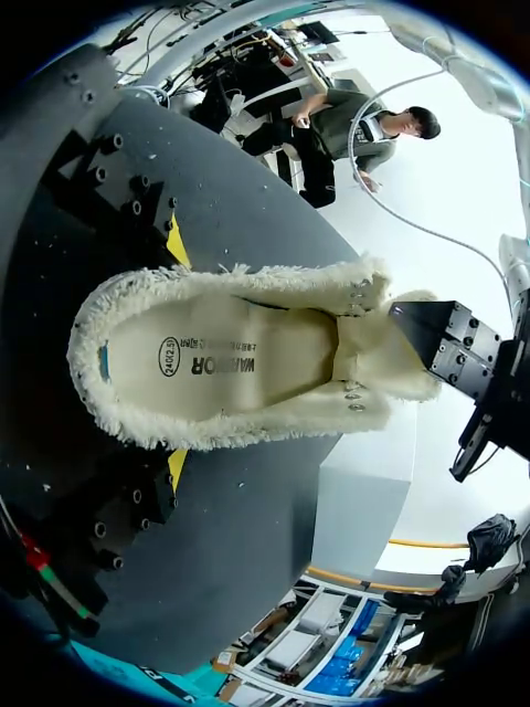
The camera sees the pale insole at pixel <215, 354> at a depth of 12.0 centimetres.
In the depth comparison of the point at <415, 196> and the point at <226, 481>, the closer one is the point at <226, 481>.
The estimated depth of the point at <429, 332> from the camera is 10.6 centimetres.
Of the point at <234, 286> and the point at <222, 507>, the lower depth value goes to the point at <234, 286>.
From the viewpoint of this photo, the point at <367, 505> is 27.1 centimetres away.
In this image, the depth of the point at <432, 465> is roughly 109.8 centimetres.
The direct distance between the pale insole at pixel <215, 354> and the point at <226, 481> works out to 10.6 centimetres.
